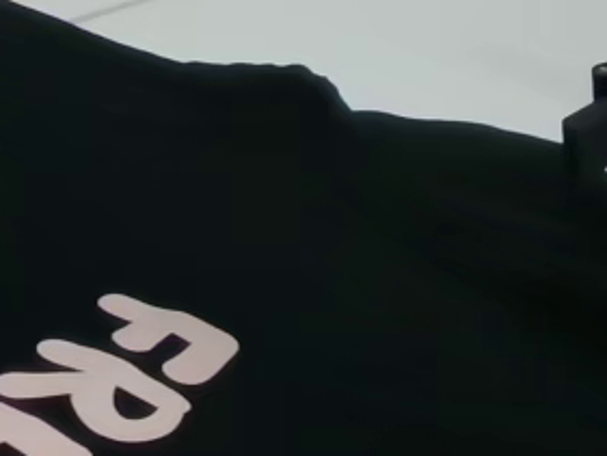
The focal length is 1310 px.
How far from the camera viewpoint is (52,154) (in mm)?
478

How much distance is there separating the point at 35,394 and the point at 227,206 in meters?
0.14

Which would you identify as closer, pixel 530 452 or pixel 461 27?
pixel 530 452

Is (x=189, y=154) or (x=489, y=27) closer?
(x=189, y=154)

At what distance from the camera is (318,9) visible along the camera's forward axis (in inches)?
27.85

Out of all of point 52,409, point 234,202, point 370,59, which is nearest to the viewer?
point 52,409

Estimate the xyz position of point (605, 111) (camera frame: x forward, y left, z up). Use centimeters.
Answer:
(45.1, -9.9, 3.9)

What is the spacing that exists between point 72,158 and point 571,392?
7.52 inches

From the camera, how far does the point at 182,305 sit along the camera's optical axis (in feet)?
1.34

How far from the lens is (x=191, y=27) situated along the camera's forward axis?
0.64 m

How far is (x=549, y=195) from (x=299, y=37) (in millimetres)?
189

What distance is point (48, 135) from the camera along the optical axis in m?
0.49

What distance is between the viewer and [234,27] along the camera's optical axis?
25.83 inches

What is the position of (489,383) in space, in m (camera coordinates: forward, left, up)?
(0.405, -0.054, -0.046)

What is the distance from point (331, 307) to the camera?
0.42m

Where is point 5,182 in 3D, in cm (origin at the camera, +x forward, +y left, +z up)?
(45.4, 10.4, 1.6)

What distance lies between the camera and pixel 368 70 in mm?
641

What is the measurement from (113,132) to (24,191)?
2.43 inches

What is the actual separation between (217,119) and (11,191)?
0.11 m

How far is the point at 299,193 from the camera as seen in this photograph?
487 millimetres

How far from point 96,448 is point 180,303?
78 millimetres

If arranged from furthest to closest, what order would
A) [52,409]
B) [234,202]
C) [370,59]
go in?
[370,59], [234,202], [52,409]
